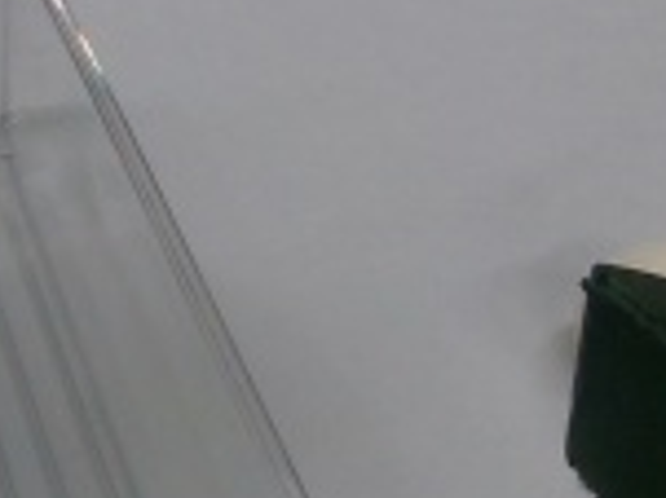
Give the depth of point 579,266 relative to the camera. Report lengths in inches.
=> Estimated at 10.8in.
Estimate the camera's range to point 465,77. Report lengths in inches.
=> Looks like 12.2in.
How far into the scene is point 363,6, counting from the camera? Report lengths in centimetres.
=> Its depth is about 32.0cm.
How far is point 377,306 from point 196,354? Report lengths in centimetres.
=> ~5.0cm
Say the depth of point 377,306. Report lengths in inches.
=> Depth: 9.8in.
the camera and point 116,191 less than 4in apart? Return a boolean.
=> False
